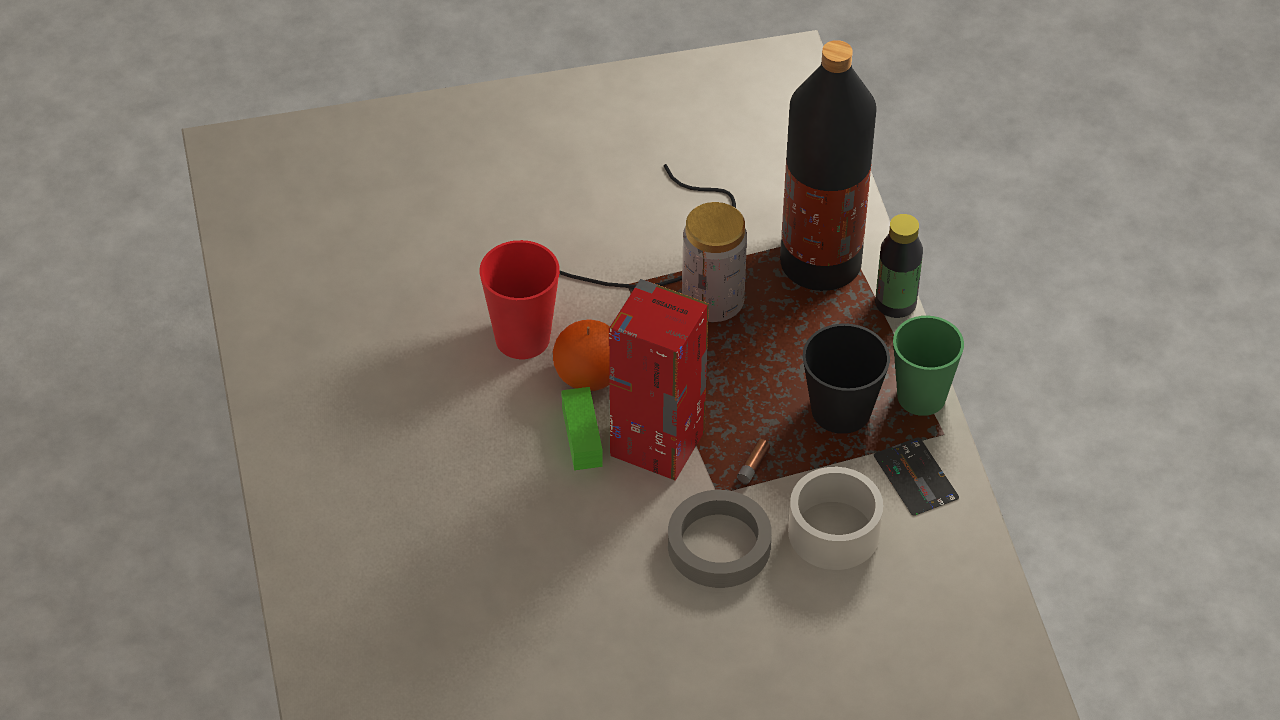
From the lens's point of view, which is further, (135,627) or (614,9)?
(614,9)

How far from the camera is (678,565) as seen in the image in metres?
2.747

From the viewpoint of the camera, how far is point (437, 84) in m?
4.196

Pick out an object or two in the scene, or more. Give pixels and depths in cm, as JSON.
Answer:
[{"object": "bottle", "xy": [899, 268], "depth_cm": 290.3}, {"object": "box", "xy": [658, 378], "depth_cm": 271.2}]

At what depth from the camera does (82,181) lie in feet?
13.345

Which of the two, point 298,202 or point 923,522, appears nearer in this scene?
point 923,522

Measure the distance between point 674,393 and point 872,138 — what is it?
0.353 metres

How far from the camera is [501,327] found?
9.472 ft

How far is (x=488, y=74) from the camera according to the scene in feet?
13.813

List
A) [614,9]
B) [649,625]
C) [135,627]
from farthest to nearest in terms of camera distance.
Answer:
1. [614,9]
2. [135,627]
3. [649,625]

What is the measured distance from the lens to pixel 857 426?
285.8 centimetres

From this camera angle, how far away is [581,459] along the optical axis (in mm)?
2821

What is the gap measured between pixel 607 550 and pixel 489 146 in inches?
22.42

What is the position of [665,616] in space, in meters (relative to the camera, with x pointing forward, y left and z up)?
(2.720, -0.025, -0.249)

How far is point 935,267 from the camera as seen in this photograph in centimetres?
396.5

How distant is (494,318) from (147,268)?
3.970 ft

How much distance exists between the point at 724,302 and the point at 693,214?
104 millimetres

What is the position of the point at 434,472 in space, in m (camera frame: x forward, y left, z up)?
(2.831, 0.207, -0.114)
